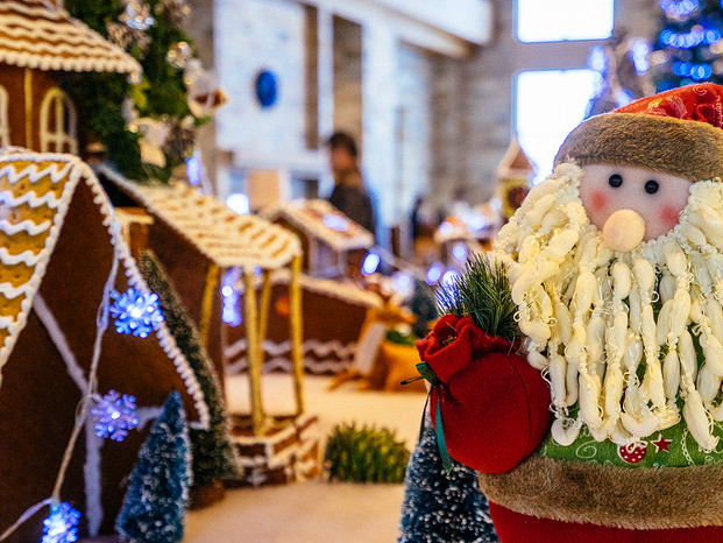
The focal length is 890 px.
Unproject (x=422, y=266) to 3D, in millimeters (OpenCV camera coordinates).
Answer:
(581, -48, 8492)

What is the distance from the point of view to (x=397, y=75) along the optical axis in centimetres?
1140

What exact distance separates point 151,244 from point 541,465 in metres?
1.76

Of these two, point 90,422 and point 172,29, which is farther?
point 172,29

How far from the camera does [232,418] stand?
9.87ft

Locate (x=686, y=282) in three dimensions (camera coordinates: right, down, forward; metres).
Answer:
(0.48, 0.02, 1.30)

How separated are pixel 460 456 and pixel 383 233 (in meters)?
8.69

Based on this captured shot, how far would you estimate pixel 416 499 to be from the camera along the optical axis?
184cm

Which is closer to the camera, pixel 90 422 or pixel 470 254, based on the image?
pixel 470 254

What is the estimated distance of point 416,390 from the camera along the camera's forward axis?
14.3 feet

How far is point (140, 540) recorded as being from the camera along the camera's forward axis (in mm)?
2242

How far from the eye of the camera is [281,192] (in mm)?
6339

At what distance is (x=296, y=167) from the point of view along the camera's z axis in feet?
29.7

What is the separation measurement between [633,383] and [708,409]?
0.38ft

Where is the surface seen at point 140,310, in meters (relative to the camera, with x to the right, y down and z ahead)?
(-0.50, 0.09, 2.08)

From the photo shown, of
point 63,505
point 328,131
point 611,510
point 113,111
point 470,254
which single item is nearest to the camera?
point 611,510

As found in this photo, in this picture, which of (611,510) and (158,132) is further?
(158,132)

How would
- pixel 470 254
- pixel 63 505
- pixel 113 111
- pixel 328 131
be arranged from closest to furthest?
1. pixel 470 254
2. pixel 63 505
3. pixel 113 111
4. pixel 328 131

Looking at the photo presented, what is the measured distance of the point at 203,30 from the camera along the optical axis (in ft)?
25.5

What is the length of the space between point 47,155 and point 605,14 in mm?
11418

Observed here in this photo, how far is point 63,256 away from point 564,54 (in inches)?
442

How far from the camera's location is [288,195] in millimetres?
6711

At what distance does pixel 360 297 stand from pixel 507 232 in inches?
130
